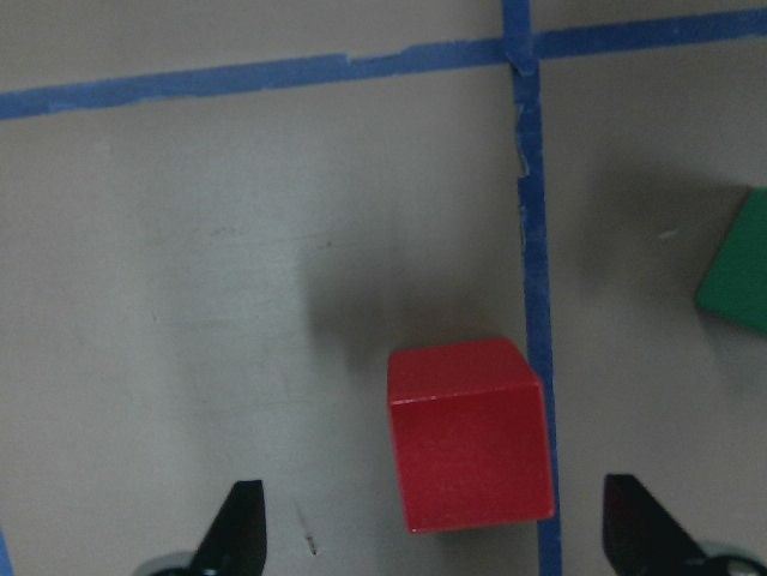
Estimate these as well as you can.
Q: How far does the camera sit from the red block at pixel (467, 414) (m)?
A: 0.160 metres.
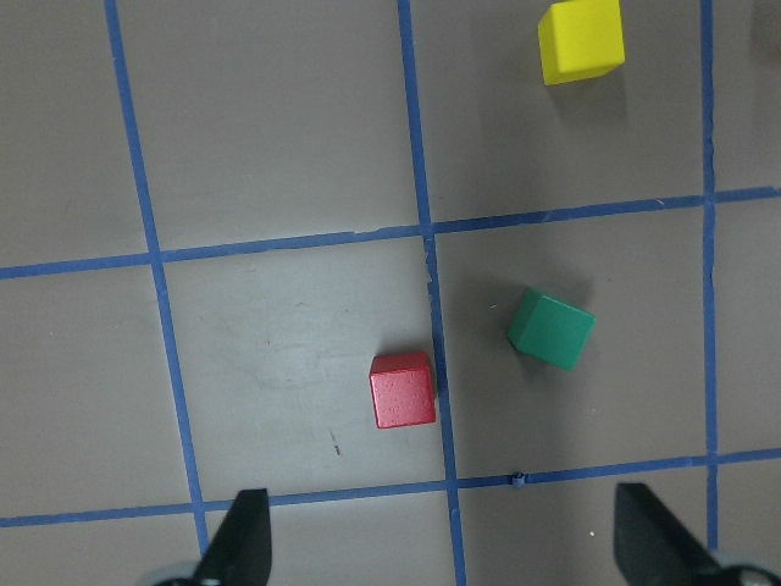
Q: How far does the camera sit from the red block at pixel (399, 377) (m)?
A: 0.457 metres.
